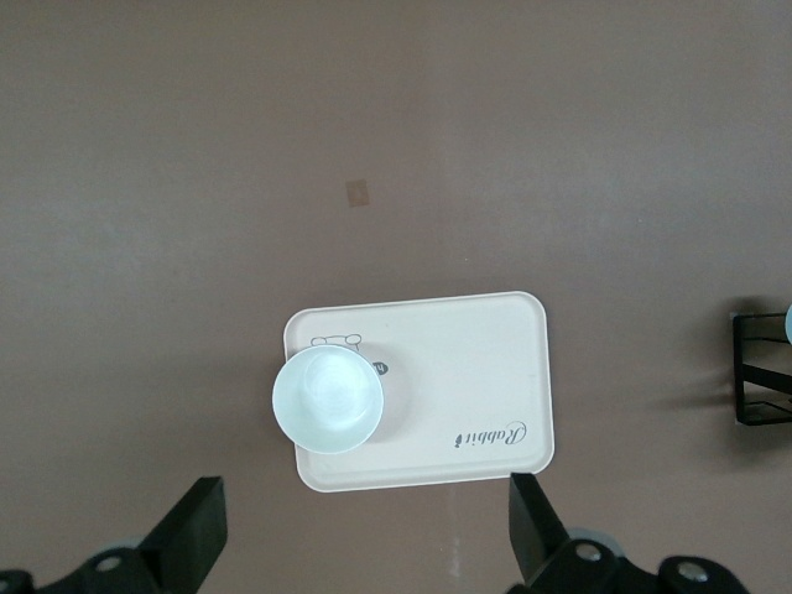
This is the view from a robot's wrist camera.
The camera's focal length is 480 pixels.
Prompt: Approach-axis distance from fingertips to the tray at (x=460, y=361), please. (Unit: meters)
Response: 0.402 m

Prompt: From the wrist camera, does the tray at (x=460, y=361) show up left or right of the gripper?
Response: right

